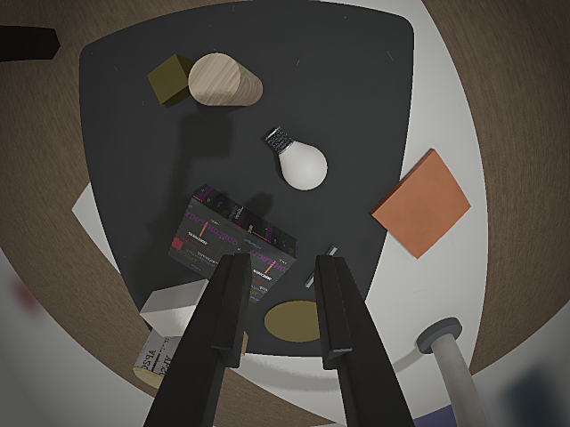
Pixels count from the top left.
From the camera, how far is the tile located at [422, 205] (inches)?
approx. 8.1 inches
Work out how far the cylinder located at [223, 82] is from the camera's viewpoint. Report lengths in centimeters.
approx. 10.1 centimeters
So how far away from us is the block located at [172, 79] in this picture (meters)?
approx. 0.144 meters
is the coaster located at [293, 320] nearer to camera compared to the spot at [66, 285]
yep
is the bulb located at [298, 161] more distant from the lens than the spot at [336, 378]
nope
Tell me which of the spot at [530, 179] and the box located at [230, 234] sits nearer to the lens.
the box located at [230, 234]
